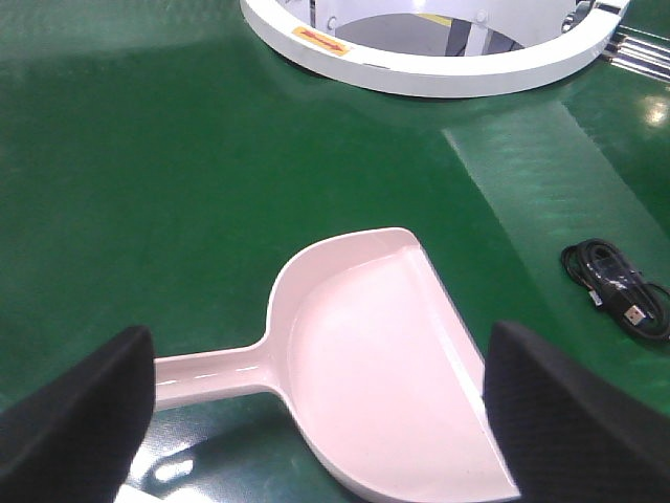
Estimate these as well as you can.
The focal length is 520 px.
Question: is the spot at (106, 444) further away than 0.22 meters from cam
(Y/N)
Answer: N

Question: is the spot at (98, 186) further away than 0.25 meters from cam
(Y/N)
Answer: Y

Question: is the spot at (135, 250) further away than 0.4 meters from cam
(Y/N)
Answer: Y

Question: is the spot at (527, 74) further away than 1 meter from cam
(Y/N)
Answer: N

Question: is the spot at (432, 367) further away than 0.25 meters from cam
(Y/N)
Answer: Y

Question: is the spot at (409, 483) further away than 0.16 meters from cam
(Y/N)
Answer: Y

